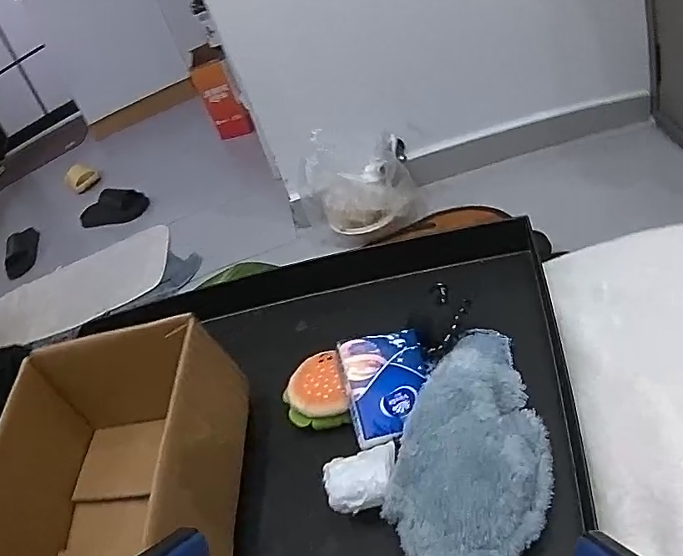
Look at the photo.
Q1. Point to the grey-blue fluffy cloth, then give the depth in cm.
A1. (474, 473), 29.1 centimeters

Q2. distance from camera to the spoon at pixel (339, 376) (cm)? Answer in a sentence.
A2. There isn't a spoon in this view.

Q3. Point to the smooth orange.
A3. I can't spot any smooth orange.

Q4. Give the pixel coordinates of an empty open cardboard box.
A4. (114, 453)

